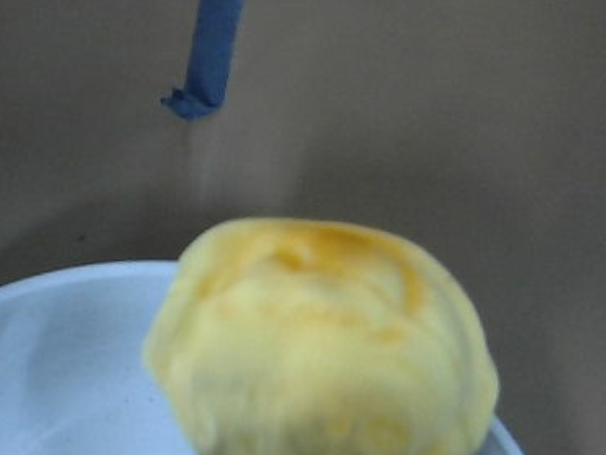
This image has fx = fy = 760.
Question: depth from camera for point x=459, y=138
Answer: Around 19.2 cm.

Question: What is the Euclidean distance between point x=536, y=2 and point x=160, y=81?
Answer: Around 9.0 cm.

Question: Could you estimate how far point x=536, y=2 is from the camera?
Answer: Around 18.7 cm.

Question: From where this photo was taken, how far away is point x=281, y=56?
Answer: Around 18.6 cm.

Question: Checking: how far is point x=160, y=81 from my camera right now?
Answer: Around 18.6 cm.

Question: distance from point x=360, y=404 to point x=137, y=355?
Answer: Around 8.0 cm.

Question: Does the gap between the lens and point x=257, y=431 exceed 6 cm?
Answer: Yes.

